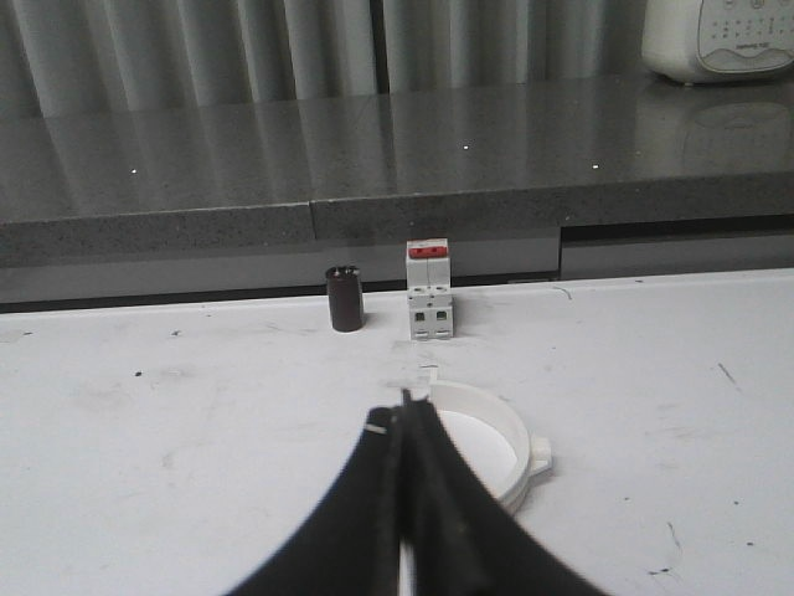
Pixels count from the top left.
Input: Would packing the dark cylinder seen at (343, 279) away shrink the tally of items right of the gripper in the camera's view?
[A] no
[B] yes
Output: A
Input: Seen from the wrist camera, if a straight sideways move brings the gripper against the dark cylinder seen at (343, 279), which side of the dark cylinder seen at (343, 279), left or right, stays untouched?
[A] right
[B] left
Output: B
